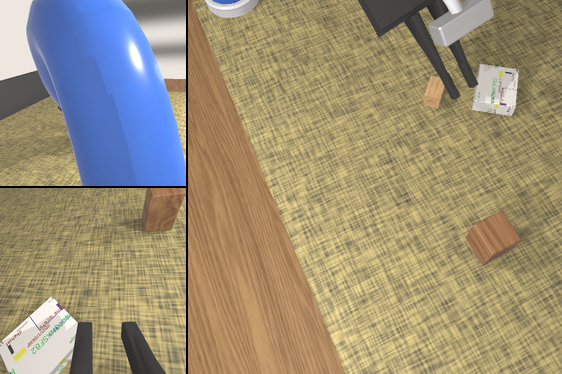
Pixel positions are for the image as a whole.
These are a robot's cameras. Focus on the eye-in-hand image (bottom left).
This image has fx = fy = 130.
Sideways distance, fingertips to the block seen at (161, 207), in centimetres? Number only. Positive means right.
8.4
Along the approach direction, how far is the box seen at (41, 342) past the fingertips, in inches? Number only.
0.9
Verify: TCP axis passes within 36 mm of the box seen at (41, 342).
no
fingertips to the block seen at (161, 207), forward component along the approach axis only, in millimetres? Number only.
119
